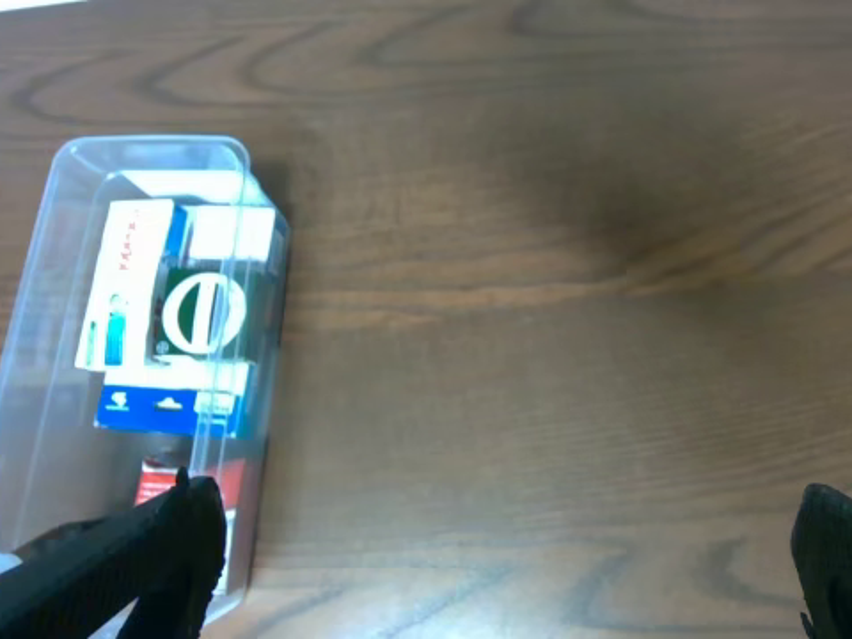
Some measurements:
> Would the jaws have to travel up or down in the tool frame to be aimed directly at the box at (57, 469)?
down
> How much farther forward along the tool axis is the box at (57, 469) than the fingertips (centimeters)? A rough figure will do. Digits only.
21
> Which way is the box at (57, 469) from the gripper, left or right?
left
